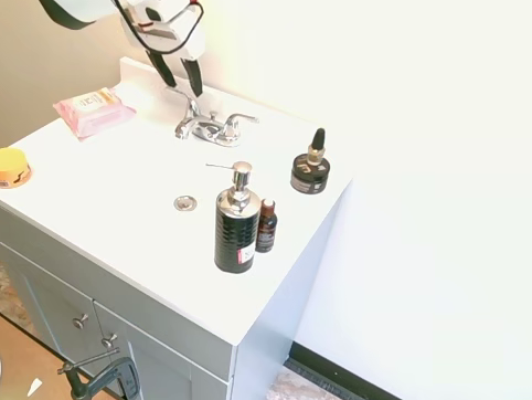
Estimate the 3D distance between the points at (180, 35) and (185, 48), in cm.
2.6
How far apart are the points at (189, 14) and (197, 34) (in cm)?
3.4
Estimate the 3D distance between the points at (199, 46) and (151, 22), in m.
0.096
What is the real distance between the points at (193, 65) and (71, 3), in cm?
25.3
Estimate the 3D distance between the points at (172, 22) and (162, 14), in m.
0.021
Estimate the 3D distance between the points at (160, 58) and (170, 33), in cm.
12.1
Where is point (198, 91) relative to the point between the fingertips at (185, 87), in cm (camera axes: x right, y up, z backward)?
2.7, -1.8, 3.8
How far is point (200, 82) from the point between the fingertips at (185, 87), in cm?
5.6
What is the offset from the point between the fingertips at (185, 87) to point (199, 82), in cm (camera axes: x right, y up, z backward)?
3.0, -0.4, 4.8
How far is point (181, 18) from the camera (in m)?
0.730
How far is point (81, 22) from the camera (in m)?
0.673
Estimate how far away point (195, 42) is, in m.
0.757
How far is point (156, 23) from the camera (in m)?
0.750
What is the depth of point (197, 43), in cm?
75.9
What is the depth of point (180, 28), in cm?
73.1
